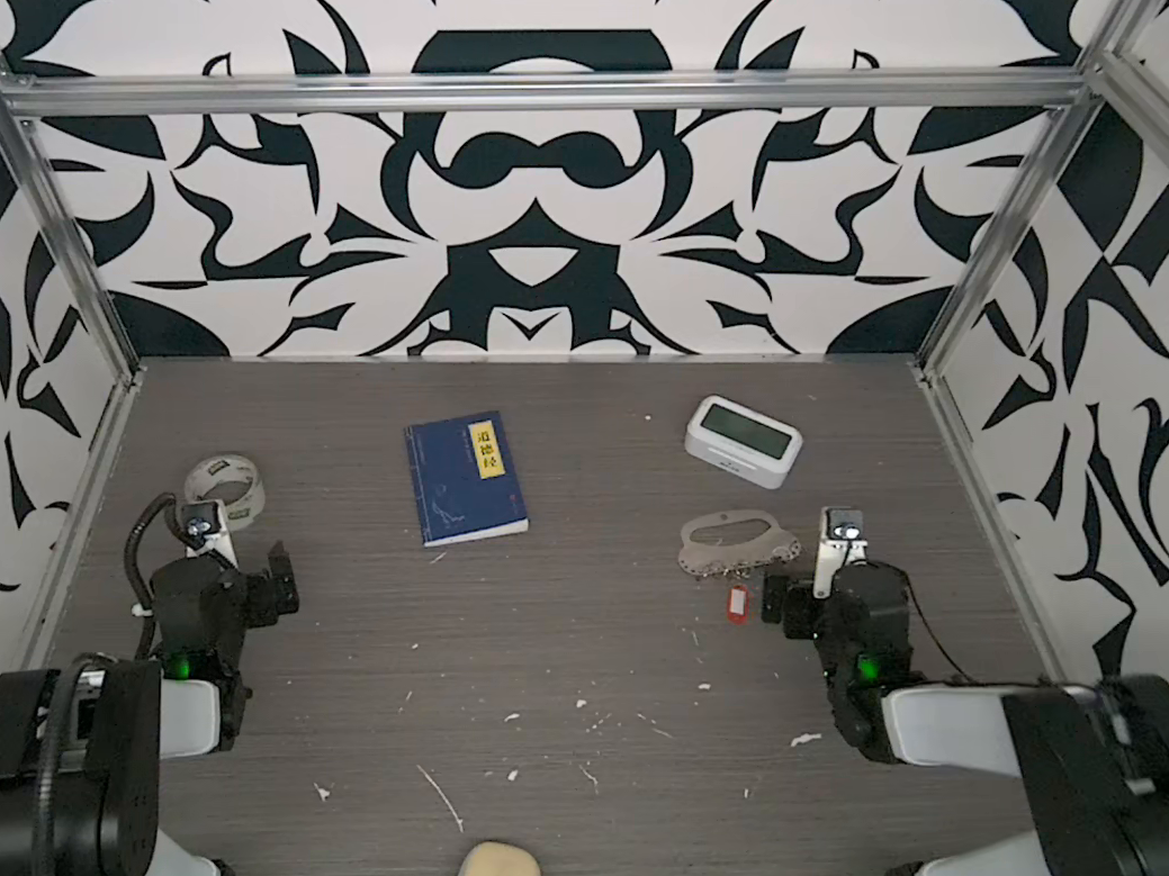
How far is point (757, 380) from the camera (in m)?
1.26
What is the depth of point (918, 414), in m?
1.21
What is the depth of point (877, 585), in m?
0.74
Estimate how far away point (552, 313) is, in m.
1.22
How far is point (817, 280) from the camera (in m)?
1.17
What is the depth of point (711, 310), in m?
1.22
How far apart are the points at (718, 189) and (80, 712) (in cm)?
90.9
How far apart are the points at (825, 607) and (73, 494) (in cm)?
94.8
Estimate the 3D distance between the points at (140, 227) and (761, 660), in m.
0.93
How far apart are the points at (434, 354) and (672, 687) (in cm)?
59.6
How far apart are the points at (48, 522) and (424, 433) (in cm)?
48.7
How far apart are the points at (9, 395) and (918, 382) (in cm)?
120.7
